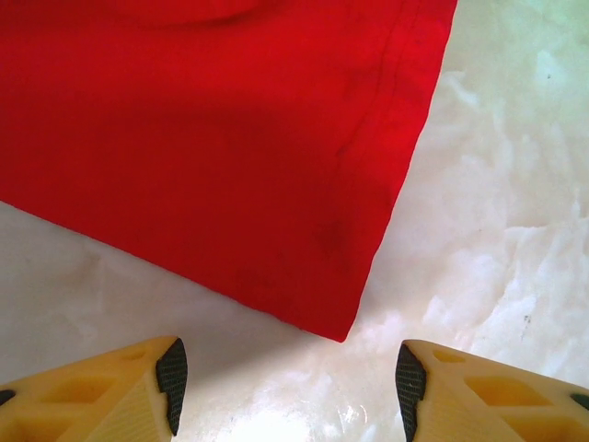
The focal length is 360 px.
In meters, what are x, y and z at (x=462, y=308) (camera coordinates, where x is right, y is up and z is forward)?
(0.066, -0.032, 0.136)

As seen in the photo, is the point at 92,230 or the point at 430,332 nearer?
the point at 92,230

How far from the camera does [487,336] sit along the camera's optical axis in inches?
5.51

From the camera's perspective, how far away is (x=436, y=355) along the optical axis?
80mm

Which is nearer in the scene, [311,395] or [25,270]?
[25,270]

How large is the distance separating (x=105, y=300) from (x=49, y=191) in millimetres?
32

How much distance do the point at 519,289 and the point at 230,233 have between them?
0.394 ft

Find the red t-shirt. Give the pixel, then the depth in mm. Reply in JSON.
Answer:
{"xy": [213, 157], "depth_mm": 107}

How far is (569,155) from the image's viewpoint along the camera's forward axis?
0.157 metres

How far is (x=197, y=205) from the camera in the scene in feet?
0.346

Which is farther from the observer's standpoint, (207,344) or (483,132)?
(483,132)

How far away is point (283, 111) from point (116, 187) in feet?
0.179

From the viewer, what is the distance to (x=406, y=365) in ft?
0.288

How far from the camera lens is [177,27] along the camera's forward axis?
4.17 inches

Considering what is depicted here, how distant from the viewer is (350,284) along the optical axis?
120 millimetres

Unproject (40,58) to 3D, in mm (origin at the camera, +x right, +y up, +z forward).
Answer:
(-65, 43, 94)

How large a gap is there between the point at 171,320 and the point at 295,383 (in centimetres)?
4.4

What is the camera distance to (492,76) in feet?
0.471
